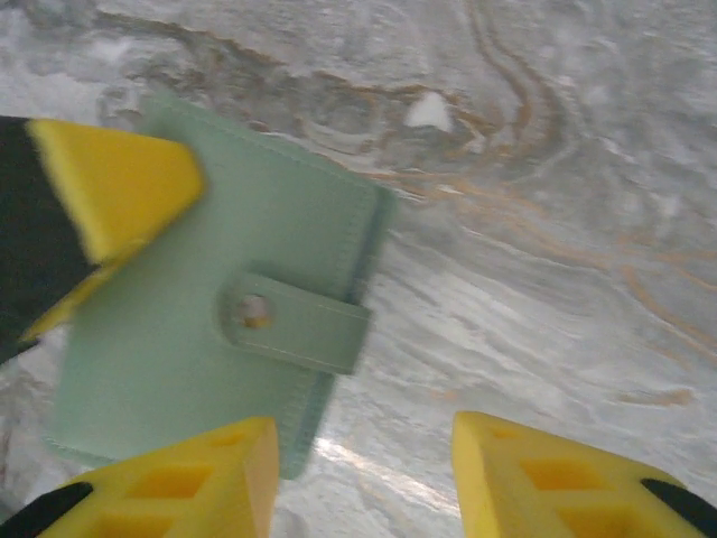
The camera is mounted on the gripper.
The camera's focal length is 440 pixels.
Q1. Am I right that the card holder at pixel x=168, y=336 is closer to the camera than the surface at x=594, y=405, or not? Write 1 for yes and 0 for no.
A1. 1

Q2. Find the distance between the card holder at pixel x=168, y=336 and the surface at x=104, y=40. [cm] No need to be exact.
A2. 26 cm

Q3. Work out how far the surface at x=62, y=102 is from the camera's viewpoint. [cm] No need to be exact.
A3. 30 cm

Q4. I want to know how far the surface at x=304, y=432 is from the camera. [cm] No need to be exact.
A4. 13 cm

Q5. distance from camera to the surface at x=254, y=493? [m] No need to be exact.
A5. 0.08 m

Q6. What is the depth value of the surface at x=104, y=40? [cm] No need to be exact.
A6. 29 cm

